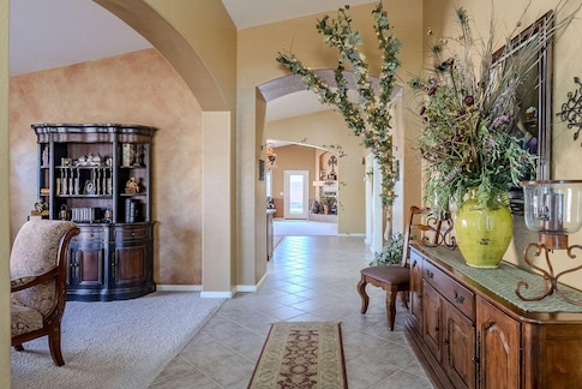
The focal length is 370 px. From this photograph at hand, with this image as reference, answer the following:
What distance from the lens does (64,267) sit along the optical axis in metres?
3.11

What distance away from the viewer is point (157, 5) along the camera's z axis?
2693 millimetres

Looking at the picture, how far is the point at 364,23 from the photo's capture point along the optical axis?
184 inches

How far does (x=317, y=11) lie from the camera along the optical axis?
4.68m

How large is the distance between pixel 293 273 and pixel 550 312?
4857 millimetres

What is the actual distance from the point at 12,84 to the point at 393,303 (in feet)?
18.4

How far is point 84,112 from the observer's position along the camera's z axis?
5.23 metres

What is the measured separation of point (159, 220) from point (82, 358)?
7.25 ft

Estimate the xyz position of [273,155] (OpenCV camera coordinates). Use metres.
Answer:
(-0.58, -1.38, 12.90)

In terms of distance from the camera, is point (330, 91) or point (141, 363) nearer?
point (141, 363)

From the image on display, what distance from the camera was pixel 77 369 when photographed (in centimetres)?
303

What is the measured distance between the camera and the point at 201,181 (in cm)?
509

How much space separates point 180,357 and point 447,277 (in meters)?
2.22

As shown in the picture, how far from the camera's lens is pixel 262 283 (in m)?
5.33

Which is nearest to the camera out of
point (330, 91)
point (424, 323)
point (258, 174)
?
point (424, 323)

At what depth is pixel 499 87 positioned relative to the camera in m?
1.99

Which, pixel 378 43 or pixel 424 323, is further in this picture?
pixel 378 43

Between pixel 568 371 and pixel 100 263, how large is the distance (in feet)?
16.0

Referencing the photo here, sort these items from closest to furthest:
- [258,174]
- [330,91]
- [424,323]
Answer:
[424,323] < [330,91] < [258,174]

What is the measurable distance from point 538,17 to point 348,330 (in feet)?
9.69

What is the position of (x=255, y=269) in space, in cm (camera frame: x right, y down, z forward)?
(-46, 99, 501)

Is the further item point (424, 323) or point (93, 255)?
point (93, 255)

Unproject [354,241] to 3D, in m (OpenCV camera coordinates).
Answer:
(1.65, 1.20, 9.36)
